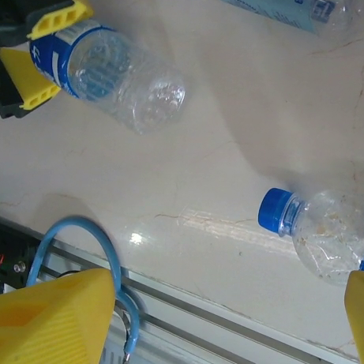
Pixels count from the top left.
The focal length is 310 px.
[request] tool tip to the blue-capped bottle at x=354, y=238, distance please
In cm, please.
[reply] Roughly 10.5 cm
